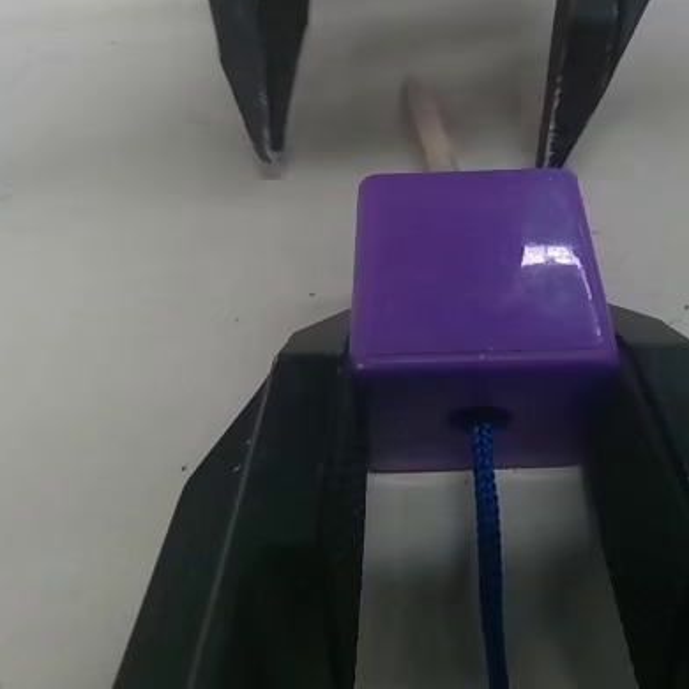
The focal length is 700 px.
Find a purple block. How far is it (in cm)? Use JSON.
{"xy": [481, 310], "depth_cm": 7.9}
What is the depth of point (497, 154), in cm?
12.7
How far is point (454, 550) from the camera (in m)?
0.09
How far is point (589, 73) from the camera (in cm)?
11.2
